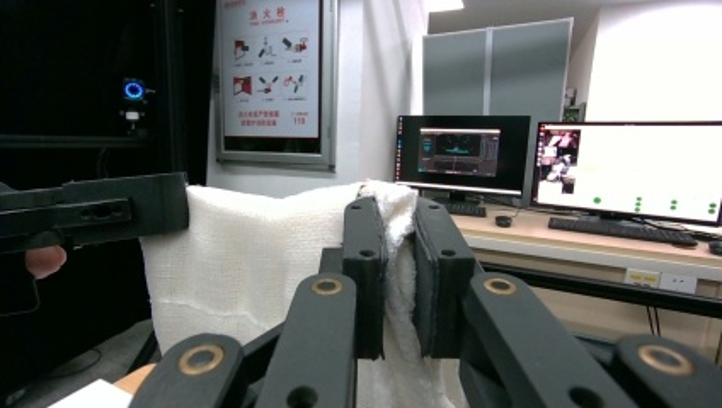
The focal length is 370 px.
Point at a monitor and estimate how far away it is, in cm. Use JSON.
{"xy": [617, 169], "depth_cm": 141.1}
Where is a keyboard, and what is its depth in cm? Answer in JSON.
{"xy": [578, 225], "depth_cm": 138.5}
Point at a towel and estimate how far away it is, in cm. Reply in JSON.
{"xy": [229, 267], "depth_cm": 14.3}
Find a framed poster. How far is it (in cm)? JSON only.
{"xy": [276, 33], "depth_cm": 154.4}
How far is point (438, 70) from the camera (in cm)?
196.6
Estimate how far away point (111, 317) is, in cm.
178.0
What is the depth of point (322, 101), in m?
1.507
